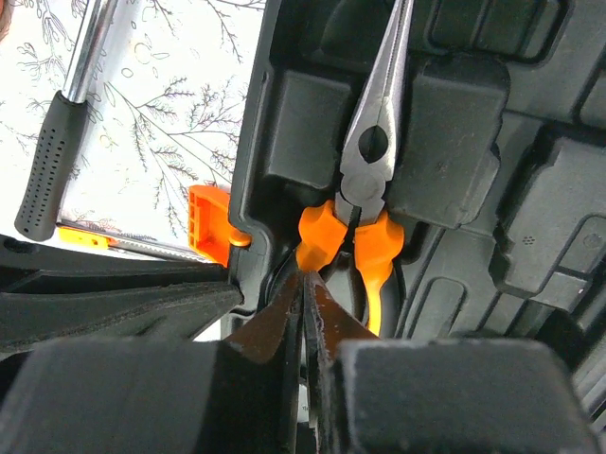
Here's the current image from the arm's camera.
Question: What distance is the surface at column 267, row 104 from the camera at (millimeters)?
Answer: Approximately 129 millimeters.

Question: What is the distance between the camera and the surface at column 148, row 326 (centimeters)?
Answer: Approximately 14 centimeters.

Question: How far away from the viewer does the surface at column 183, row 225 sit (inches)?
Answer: Approximately 8 inches.

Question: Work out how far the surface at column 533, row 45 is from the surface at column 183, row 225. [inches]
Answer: Approximately 7 inches.

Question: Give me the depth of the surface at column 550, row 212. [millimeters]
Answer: Approximately 117 millimeters.

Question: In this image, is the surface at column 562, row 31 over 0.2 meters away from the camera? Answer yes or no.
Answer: No.

